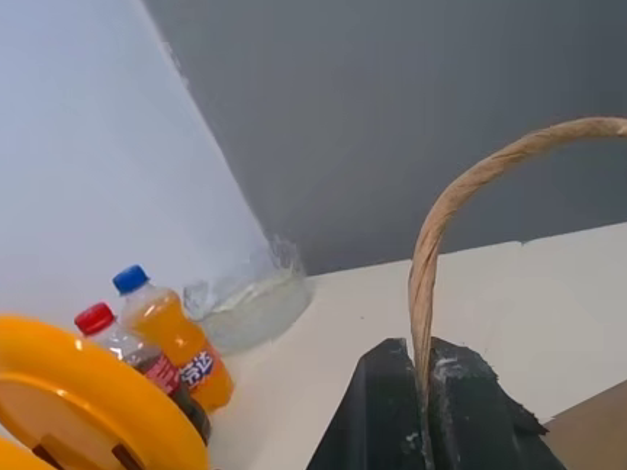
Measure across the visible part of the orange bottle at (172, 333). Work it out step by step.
Physical size: about 15.6 cm
Endpoints: (116, 274), (231, 394)
Size in the image = sqrt((231 - 116)^2 + (394 - 274)^2) = 166 px
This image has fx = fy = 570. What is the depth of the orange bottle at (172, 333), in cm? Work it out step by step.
Distance from the camera = focal length * physical size / size in the image = 570 * 15.6 / 166 = 53.6 cm
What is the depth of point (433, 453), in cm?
6.8
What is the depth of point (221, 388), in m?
0.548
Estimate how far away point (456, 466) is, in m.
0.063
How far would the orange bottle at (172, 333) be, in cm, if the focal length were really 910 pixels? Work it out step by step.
Distance from the camera = focal length * physical size / size in the image = 910 * 15.6 / 166 = 85.5 cm
